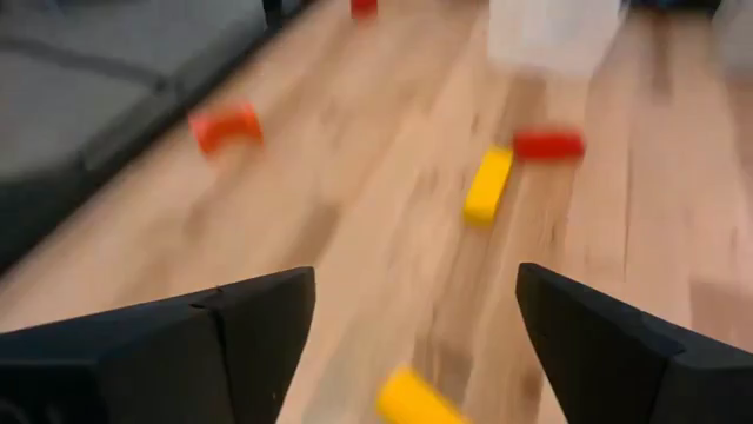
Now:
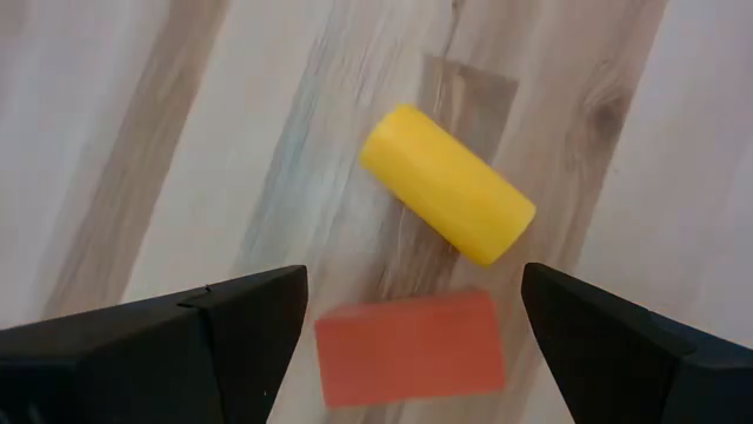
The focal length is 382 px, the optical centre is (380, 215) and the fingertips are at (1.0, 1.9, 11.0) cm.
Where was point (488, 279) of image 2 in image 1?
out of view
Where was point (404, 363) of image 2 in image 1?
out of view
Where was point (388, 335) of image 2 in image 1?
out of view
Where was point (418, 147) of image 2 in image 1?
[411, 398]
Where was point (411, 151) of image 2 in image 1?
[407, 401]
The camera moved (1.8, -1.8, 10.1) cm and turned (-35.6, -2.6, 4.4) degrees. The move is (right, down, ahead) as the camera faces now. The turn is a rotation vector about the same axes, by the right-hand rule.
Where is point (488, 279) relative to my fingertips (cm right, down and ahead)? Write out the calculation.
In image 1: out of view, so can't triangulate
Depth by eye ≈ 16.5 cm
Right of the camera = (x − centre x) × depth ÷ focal length = (488 − 380) × 16.5 ÷ 382 = 4.7 cm
Down from the camera = (y − centre y) × depth ÷ focal length = (279 − 215) × 16.5 ÷ 382 = 2.8 cm
Offset = (right, down, depth) − fingertips = (4.7, 2.8, 16.5) − (1.0, 1.9, 11.0) = (3.7, 0.9, 5.5) cm
Between the fingers? no
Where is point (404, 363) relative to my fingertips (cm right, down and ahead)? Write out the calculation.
In image 1: out of view, so can't triangulate
Depth by eye ≈ 13.3 cm
Right of the camera = (x − centre x) × depth ÷ focal length = (404 − 380) × 13.3 ÷ 382 = 0.8 cm
Down from the camera = (y − centre y) × depth ÷ focal length = (363 − 215) × 13.3 ÷ 382 = 5.2 cm
Offset = (right, down, depth) − fingertips = (0.8, 5.2, 13.3) − (1.0, 1.9, 11.0) = (-0.2, 3.3, 2.3) cm
Between the fingers? no
